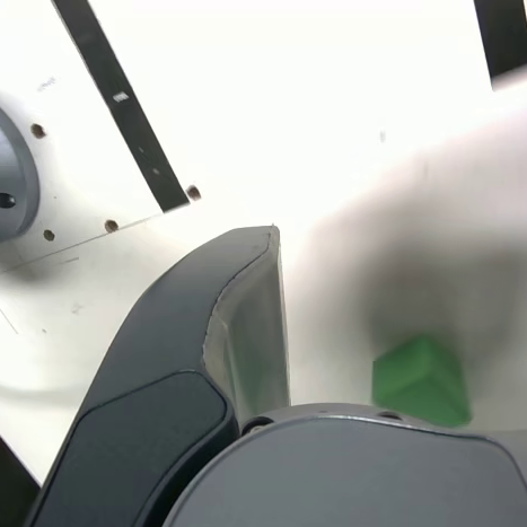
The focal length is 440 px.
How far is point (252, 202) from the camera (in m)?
0.254
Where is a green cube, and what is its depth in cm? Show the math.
Location: (419, 383)
Edges: (372, 380), (463, 380)
Apparent span = 463 - 372 = 91 px
True span ≈ 5.2 cm
Distance from the camera = focal length · true span / apparent span = 440 · 5.2 / 91 = 25.1 cm
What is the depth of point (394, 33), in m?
0.201
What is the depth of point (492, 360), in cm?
26.3
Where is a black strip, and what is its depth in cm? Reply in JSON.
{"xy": [80, 22], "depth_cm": 23.1}
